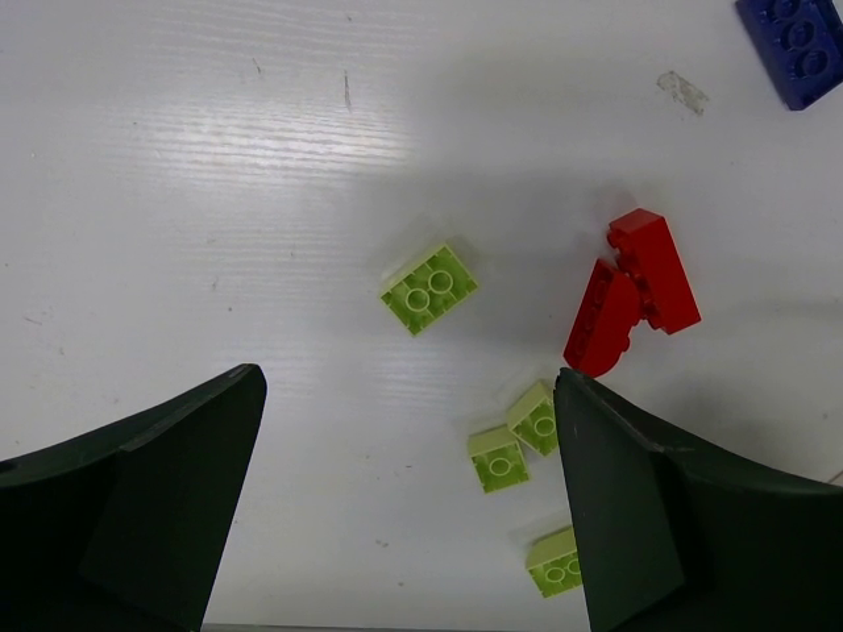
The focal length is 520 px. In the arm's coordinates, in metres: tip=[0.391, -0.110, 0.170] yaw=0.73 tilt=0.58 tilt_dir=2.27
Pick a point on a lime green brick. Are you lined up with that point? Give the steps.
Lime green brick: pixel (437, 282)
Spot straight below the gripper: (406, 277)
Gap right in the image ~ 0.017 m
Gap up in the image ~ -0.003 m
Image right, in the arm's axes = (cos(yaw), sin(yaw)) = (cos(0.73), sin(0.73)) = (0.745, 0.667)
Image up, in the arm's axes = (-sin(yaw), cos(yaw)) = (-0.667, 0.745)
Move = gap right * image right + gap up * image up = 0.017 * (0.745, 0.667) + (-0.003) * (-0.667, 0.745) = (0.015, 0.009) m
Goal = tip + move = (0.391, -0.110) + (0.015, 0.009) = (0.406, -0.101) m
Distance to move = sqrt(0.015**2 + 0.009**2) = 0.017 m
Lined up (within 0.02 m)? 0.017 < 0.02, so yes
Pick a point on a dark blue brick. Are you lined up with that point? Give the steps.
Dark blue brick: pixel (797, 33)
Spot straight below the gripper: (406, 277)
Gap right in the image ~ 0.190 m
Gap up in the image ~ 0.121 m
Image right, in the arm's axes = (cos(yaw), sin(yaw)) = (cos(0.73), sin(0.73)) = (0.745, 0.667)
Image up, in the arm's axes = (-sin(yaw), cos(yaw)) = (-0.667, 0.745)
Move = gap right * image right + gap up * image up = 0.190 * (0.745, 0.667) + 0.121 * (-0.667, 0.745) = (0.061, 0.217) m
Goal = tip + move = (0.391, -0.110) + (0.061, 0.217) = (0.452, 0.107) m
Distance to move = sqrt(0.061**2 + 0.217**2) = 0.225 m
Lined up (within 0.02 m)? 0.225 >= 0.02, so no
